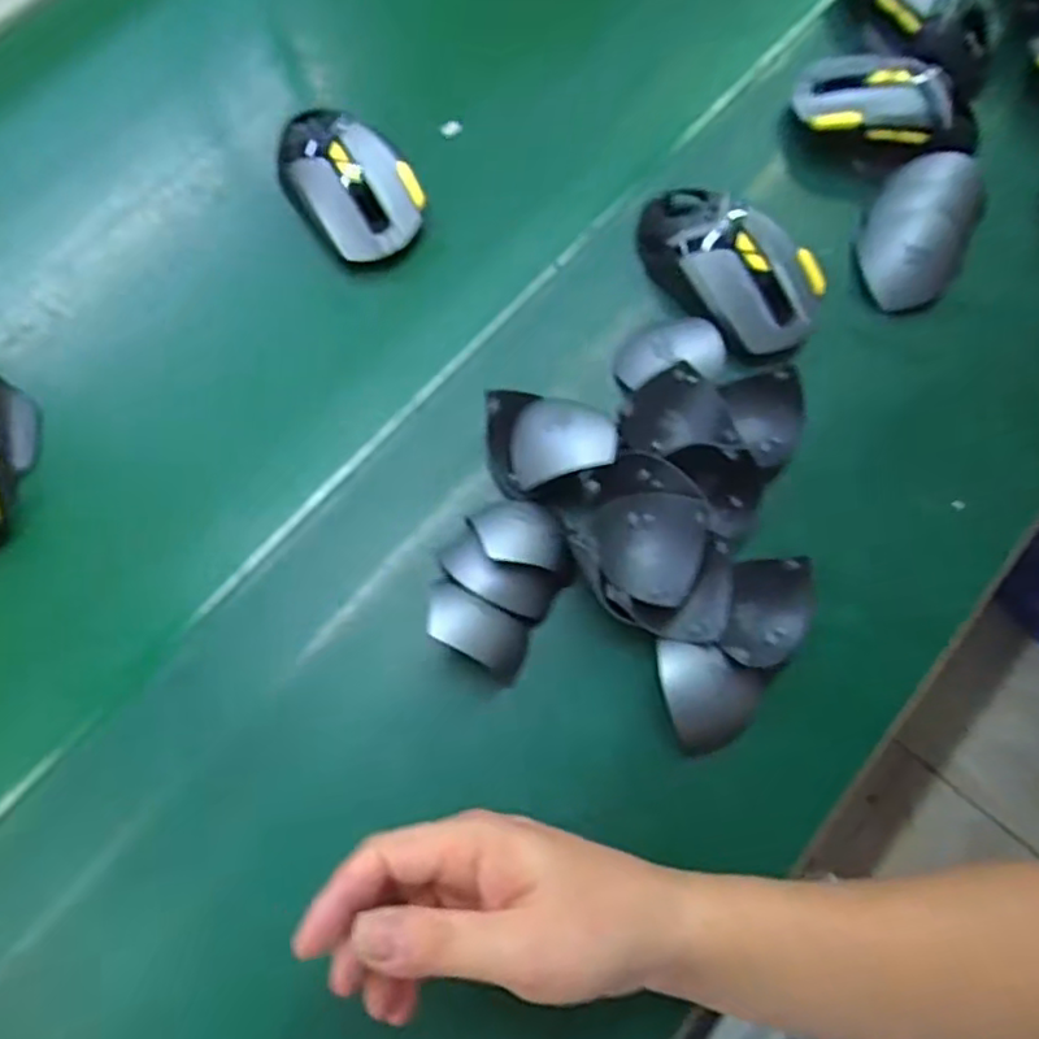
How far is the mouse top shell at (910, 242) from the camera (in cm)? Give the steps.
Edges: (948, 151), (884, 313)
True span ~ 11.3 cm
Span in the image = sqrt((948 - 884)**2 + (313 - 151)**2) = 174 px
Focal length ~ 790 px
Depth = focal length * true span / span in the image = 790 * 11.3 / 174 = 51.3 cm
